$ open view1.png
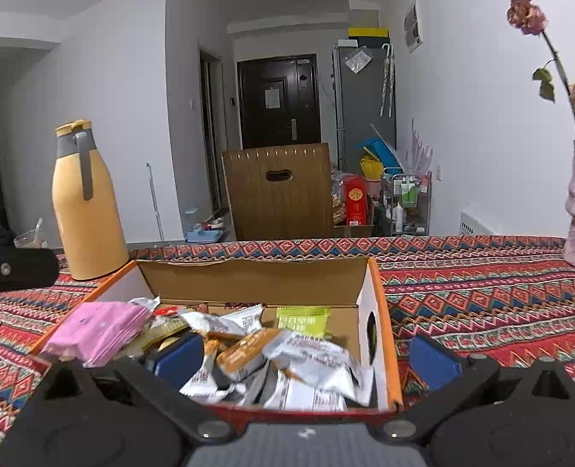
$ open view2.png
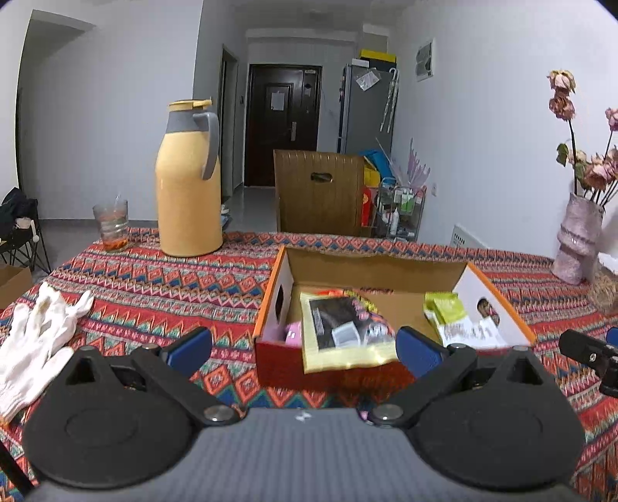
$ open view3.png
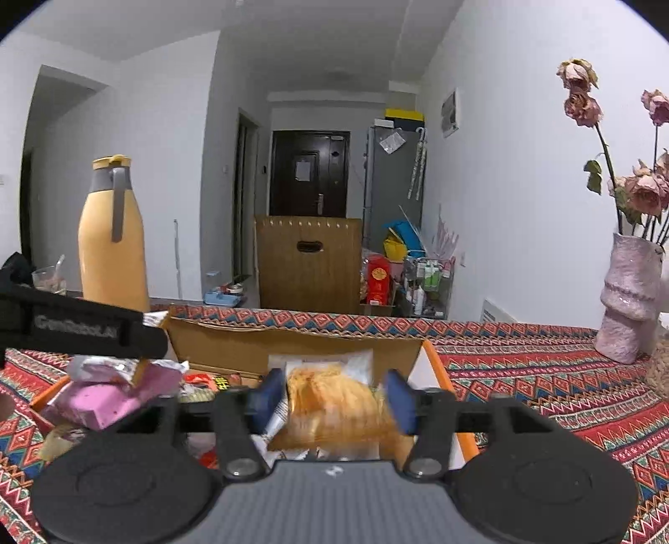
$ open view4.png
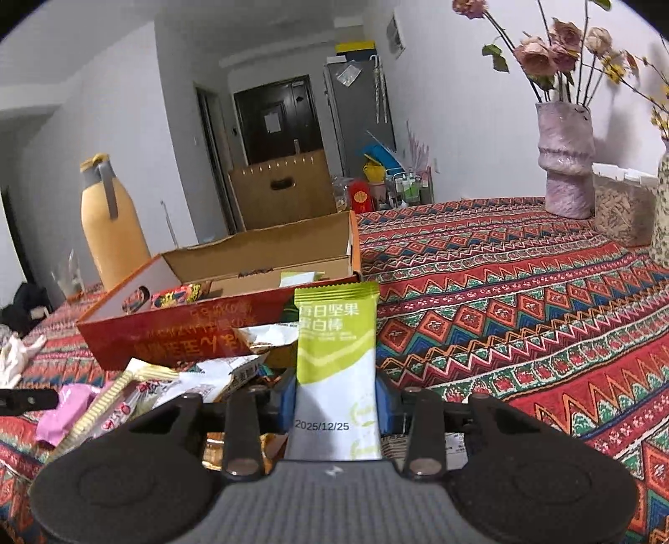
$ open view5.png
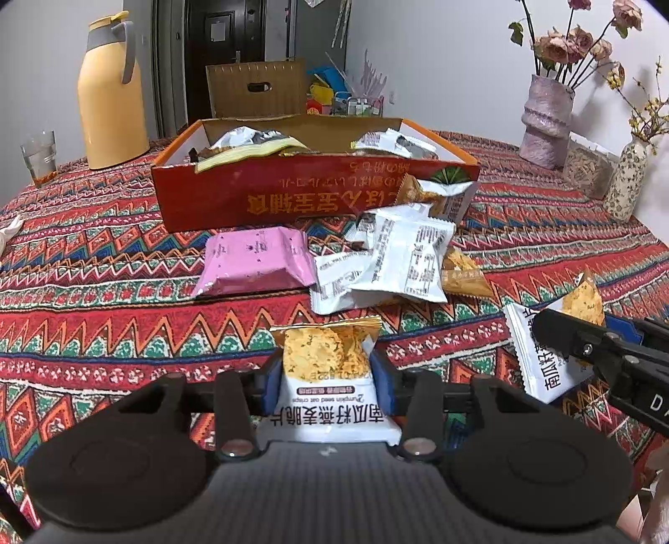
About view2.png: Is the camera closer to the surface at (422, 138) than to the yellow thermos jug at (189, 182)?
no
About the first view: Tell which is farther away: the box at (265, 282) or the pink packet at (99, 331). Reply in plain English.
Looking at the box at (265, 282) and the pink packet at (99, 331), the one further back is the box.
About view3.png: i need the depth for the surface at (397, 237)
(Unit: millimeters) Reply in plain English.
The camera is separated from the surface at (397, 237) by 2597 mm.
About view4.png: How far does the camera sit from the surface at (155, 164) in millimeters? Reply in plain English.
The estimated depth of the surface at (155, 164) from the camera is 2303 mm.
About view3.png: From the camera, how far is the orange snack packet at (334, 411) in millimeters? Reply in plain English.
The orange snack packet at (334, 411) sits 122 mm from the camera.
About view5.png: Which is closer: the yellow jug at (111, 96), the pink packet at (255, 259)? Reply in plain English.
Comparing how far the yellow jug at (111, 96) and the pink packet at (255, 259) are from the camera, the nearer is the pink packet.
